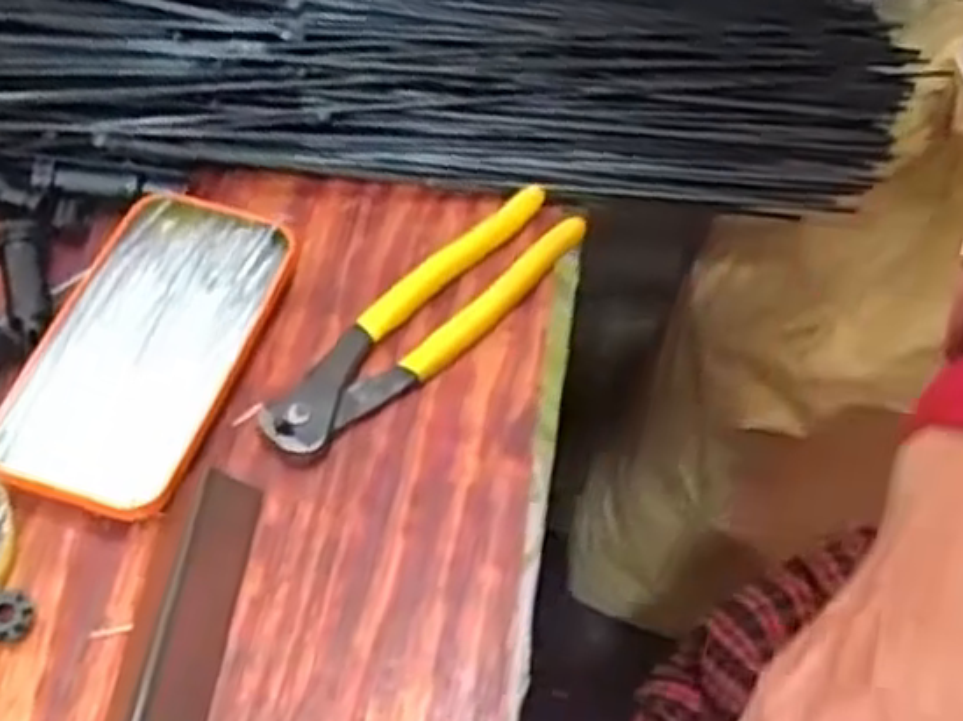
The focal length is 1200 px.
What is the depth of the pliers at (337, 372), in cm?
50.0
